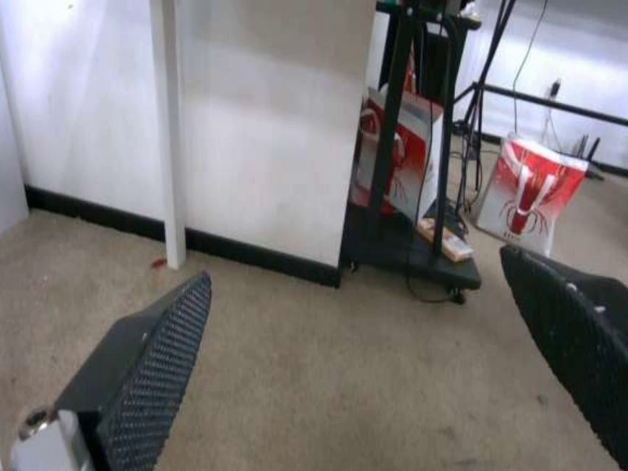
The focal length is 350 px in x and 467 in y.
Question: Which is nearer to us in this shot, point x=392, y=387 or point x=216, y=276?
Answer: point x=392, y=387

Question: When you look at this picture and think about how far things are from the camera, which would you say is nearer, point x=78, y=181 or point x=261, y=430?
Answer: point x=261, y=430

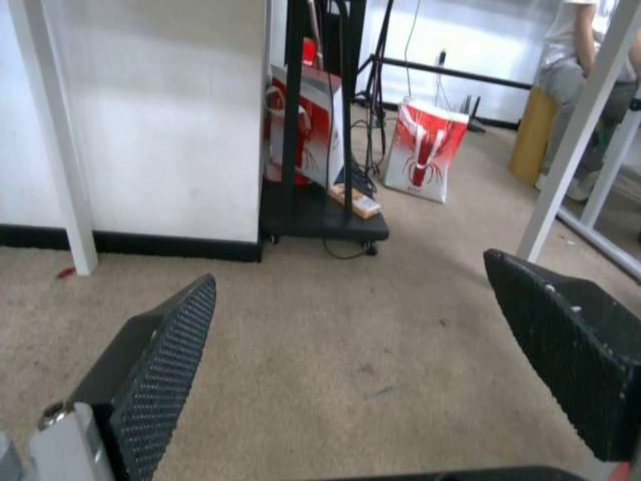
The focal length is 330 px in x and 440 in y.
Question: Which is nearer to us in this shot, point x=224, y=25 or point x=585, y=316?
Answer: point x=585, y=316

Question: When you look at this picture and think about how far things are from the camera, which would you say is nearer, point x=268, y=387 or point x=549, y=153?
Answer: point x=268, y=387

